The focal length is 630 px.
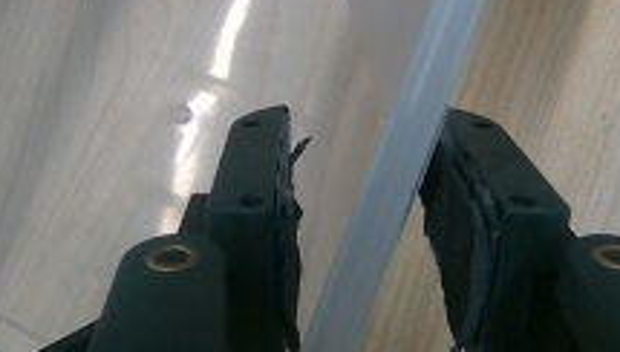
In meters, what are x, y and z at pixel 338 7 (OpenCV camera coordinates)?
(0.008, -0.047, 0.173)

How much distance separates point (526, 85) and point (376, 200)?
3.69 inches

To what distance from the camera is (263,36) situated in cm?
17.6

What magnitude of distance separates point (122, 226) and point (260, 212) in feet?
0.357

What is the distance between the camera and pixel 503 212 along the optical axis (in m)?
0.074

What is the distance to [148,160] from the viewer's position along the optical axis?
17.6 centimetres

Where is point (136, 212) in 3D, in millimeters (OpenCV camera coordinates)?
(-48, 10, 174)

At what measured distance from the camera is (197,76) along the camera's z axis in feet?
0.582

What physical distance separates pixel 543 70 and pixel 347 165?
56 mm

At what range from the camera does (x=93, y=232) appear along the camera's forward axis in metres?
0.176

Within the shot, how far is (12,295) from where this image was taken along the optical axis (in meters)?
0.177

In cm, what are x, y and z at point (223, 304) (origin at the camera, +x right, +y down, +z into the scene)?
(-0.9, 1.3, 6.6)

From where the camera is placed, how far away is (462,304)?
83 millimetres

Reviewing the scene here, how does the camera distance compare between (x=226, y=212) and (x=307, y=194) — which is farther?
(x=307, y=194)

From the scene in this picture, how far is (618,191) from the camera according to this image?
0.151 m

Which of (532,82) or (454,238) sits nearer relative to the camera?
(454,238)

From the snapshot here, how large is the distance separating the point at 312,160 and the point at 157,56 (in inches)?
2.19

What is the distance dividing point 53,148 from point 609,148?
0.151m

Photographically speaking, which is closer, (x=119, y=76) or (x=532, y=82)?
(x=532, y=82)

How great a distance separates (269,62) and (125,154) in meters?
0.048

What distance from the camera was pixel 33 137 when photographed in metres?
0.184

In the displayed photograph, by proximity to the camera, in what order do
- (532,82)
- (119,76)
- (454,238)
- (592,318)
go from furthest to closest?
(119,76) > (532,82) > (454,238) > (592,318)

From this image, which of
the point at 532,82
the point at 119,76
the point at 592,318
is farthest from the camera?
the point at 119,76
